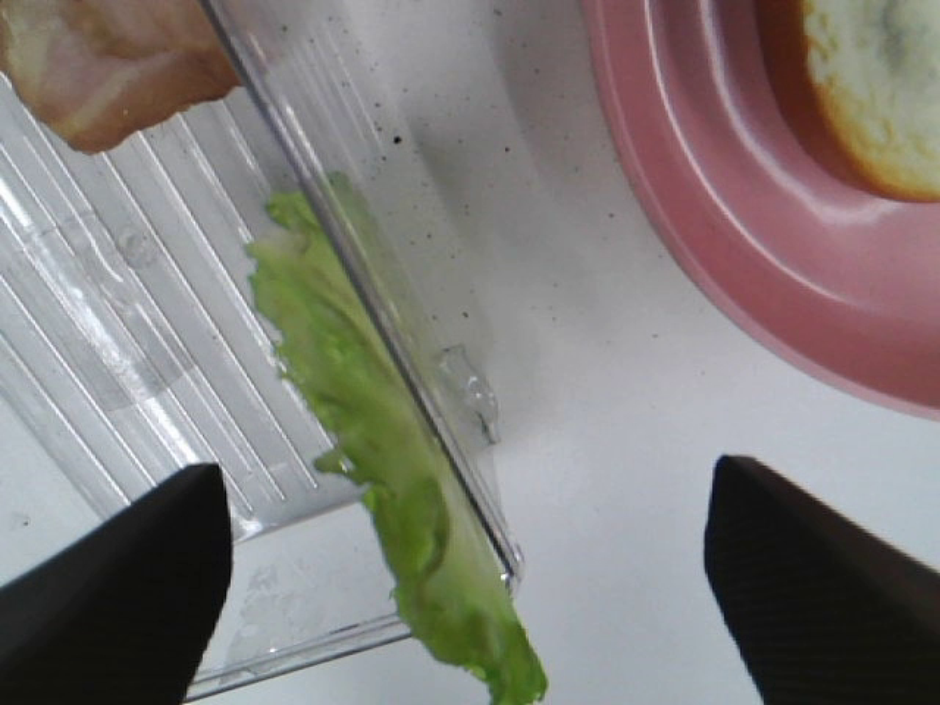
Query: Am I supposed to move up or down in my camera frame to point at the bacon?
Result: Go up to aim at the bacon.
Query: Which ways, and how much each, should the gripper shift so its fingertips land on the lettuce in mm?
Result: That's 3 millimeters left, 11 millimeters down and 8 millimeters back.
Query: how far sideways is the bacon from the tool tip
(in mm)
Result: Best guess: 78 millimeters left.
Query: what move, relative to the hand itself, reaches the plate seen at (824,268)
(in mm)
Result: It's 86 millimeters right, 22 millimeters up and 65 millimeters forward.
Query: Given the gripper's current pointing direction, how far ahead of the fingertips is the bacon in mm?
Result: Something like 68 millimeters.
